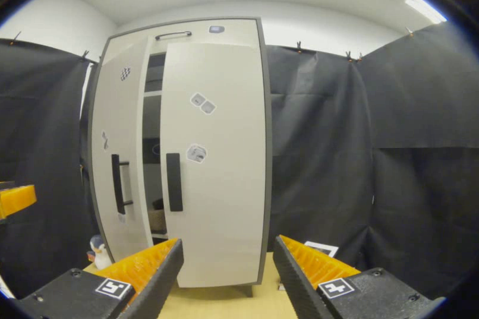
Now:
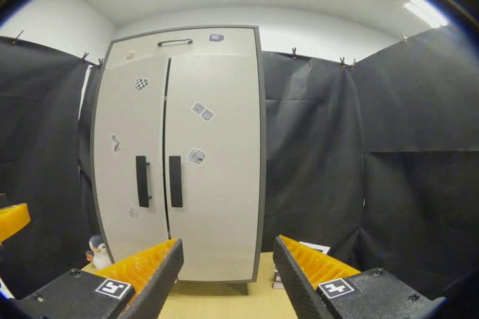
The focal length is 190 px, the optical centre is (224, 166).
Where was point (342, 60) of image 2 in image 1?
[348, 54]
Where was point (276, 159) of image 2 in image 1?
[282, 155]
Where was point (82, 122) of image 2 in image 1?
[83, 120]
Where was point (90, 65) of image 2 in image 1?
[90, 63]
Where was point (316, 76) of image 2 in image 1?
[322, 70]
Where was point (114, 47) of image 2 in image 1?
[112, 42]
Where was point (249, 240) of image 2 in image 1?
[254, 240]
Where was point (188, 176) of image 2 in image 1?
[188, 174]
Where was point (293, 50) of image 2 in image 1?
[297, 44]
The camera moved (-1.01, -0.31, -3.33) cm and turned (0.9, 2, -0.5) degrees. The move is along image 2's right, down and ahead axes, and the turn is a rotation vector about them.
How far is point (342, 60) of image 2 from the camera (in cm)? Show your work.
In image 1: (348, 54)
Lens distortion: too large to triangulate
Estimated depth ≈ 98.7 cm
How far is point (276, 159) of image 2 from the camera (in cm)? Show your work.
In image 1: (282, 155)
Lens distortion: small
Corrected for the turn = (282, 155) rotated by (-0.9, -2, 0.5) degrees = (275, 159)
Parallax in x = 275 - 276 = -1 px, too small to triangulate
Estimated depth ≈ 106.8 cm
